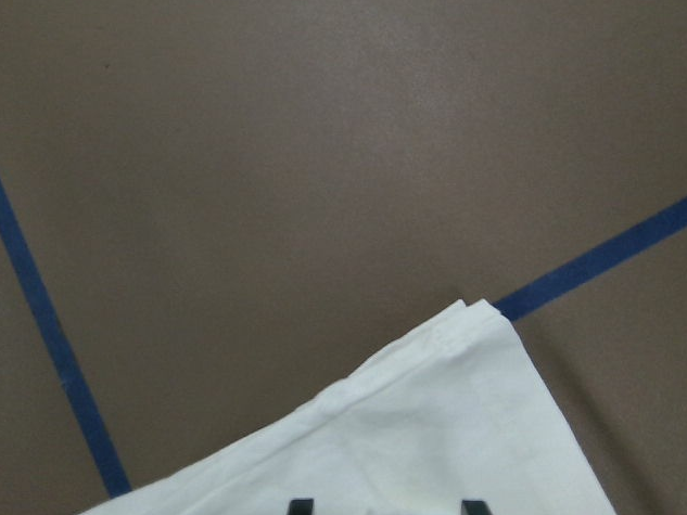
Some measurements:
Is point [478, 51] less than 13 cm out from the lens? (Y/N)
N
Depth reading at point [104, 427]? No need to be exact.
21 cm
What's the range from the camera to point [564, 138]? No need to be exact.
20 cm
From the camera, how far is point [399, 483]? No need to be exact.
18 cm
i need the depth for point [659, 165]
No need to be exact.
19 cm
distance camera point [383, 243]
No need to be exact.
20 cm
